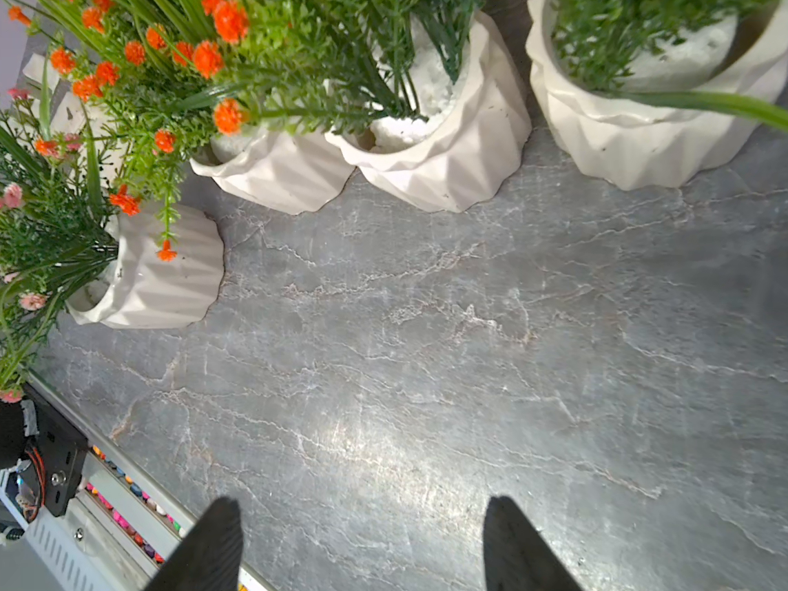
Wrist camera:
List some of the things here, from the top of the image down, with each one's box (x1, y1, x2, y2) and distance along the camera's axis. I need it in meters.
white flower pot: [326, 12, 531, 212]; 0.209 m
white flower pot: [191, 128, 353, 215]; 0.265 m
white flower pot: [66, 205, 224, 329]; 0.304 m

